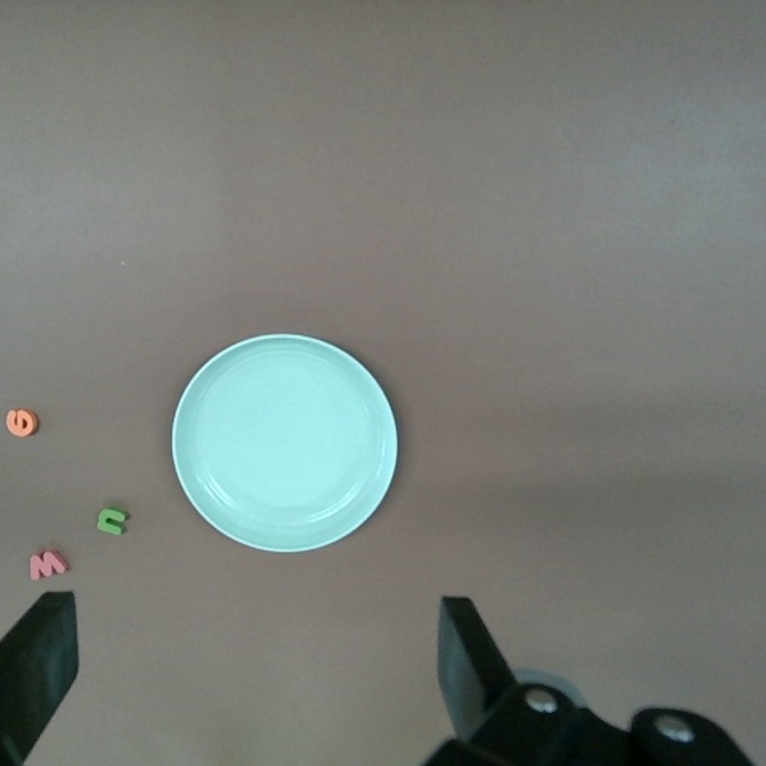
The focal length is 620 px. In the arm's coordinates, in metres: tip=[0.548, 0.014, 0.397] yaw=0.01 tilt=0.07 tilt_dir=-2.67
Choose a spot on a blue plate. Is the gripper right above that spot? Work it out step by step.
Blue plate: pixel (284, 430)
Where the gripper would land: (316, 386)
Error right in the picture ≈ -0.029 m
Error up in the picture ≈ -0.041 m
Picture right, in the arm's axes = (cos(yaw), sin(yaw)) = (cos(0.01), sin(0.01)) = (1.000, 0.010)
Picture up, in the arm's axes = (-sin(yaw), cos(yaw)) = (-0.010, 1.000)
Move = error right × picture right + error up × picture up = -0.029 × (1.000, 0.010) + (-0.041) × (-0.010, 1.000) = (-0.029, -0.041) m
Target = tip + move = (0.548, 0.014) + (-0.029, -0.041) = (0.519, -0.027) m
Length of the move = √((-0.029)² + (-0.041)²) = 0.050 m
Lined up (within 0.02 m)? 0.050 ≥ 0.02, so no
